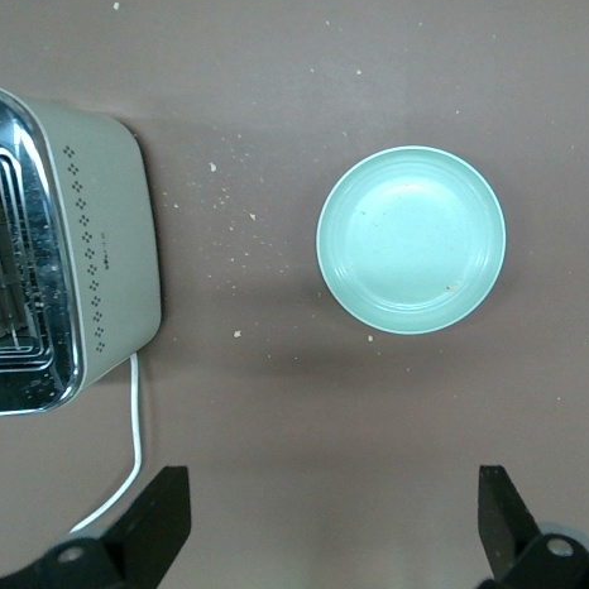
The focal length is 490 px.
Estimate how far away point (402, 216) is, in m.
0.525
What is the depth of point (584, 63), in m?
0.498
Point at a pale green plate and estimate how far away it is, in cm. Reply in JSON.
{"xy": [410, 239], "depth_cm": 53.1}
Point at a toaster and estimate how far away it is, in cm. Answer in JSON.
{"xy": [36, 247], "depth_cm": 35.1}
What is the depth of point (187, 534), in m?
0.149
